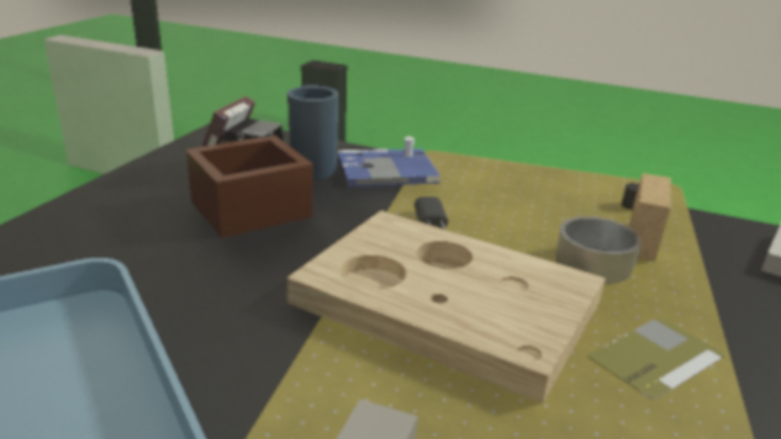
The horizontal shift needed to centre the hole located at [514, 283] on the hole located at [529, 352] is 8.3 cm.
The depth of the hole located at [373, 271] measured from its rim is 1.3 cm.
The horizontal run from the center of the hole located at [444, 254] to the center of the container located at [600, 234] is 13.8 cm.
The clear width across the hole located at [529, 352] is 1.6 cm.
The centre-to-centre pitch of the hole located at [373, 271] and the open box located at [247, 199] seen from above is 18.6 cm.
